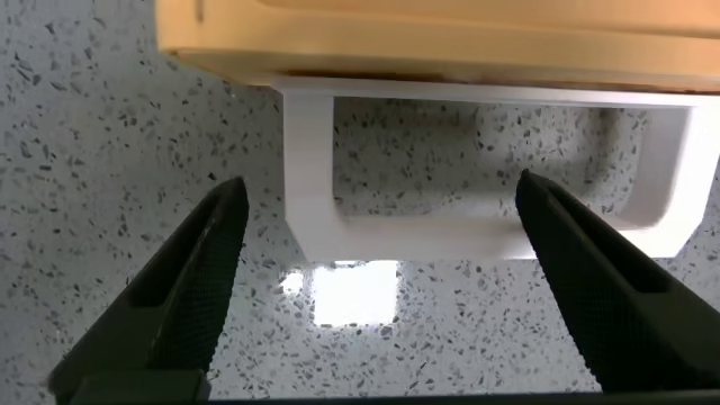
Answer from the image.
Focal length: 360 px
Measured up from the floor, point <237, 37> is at 7.9 cm.
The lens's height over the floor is 15.2 cm.
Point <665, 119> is 3.5 cm above the floor.
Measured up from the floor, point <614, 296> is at 9.0 cm.
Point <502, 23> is 7.8 cm above the floor.
